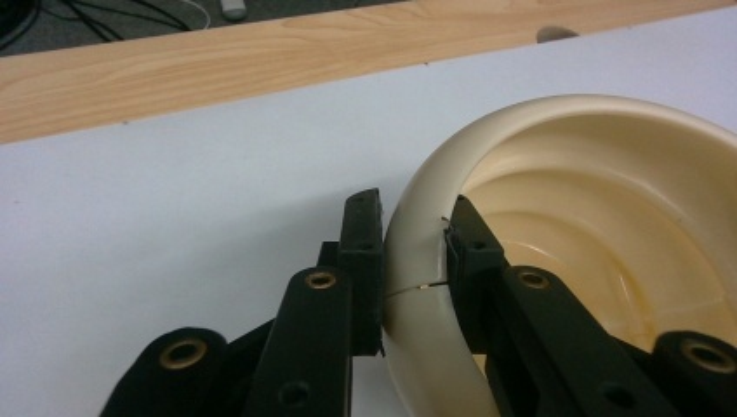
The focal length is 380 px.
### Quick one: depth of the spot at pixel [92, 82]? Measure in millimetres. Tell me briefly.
The depth is 258 mm.

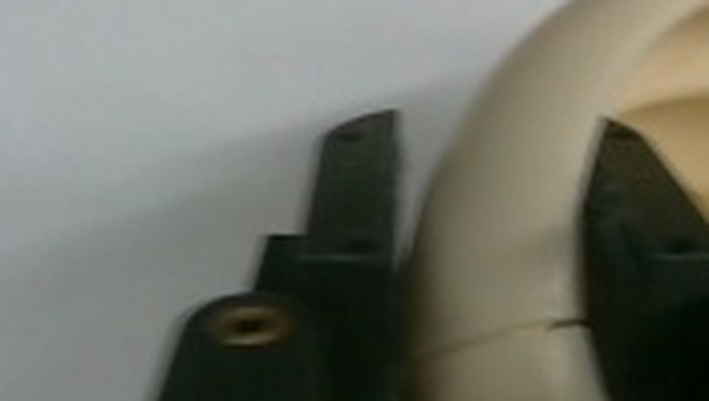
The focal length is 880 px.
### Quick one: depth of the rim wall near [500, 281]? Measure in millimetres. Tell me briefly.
The depth is 69 mm.

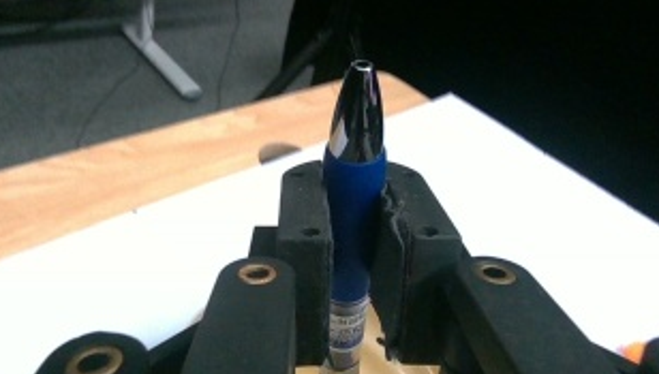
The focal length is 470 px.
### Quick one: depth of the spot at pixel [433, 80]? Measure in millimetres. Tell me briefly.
The depth is 1316 mm.

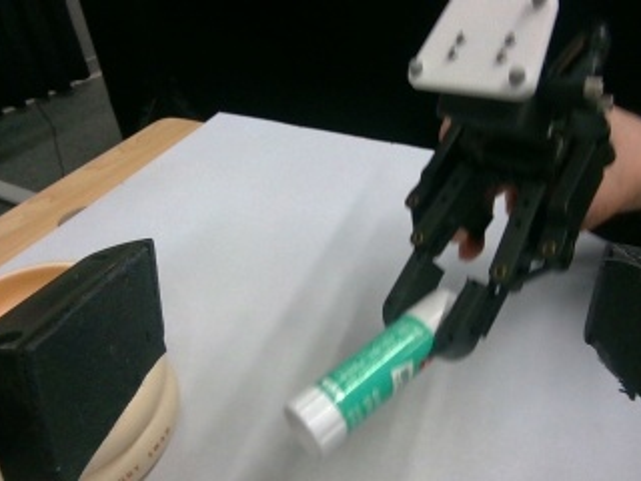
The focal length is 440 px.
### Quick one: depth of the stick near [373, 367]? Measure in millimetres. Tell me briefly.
The depth is 186 mm.

